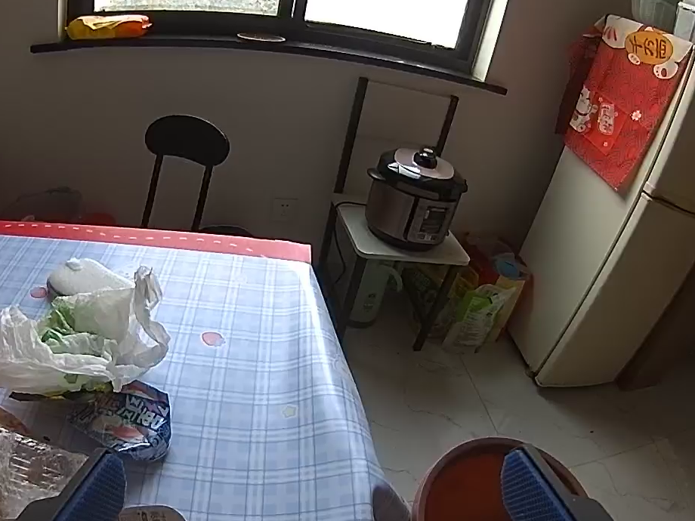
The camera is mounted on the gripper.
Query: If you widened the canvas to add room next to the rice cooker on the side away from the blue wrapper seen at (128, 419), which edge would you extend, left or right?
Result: right
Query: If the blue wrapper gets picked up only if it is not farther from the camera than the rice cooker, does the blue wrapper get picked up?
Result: yes
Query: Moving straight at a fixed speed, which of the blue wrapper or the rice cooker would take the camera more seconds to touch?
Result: the rice cooker
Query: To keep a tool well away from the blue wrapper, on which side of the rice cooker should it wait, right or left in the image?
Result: right
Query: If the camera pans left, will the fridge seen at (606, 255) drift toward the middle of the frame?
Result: no
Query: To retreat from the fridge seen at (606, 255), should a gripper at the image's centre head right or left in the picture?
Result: left
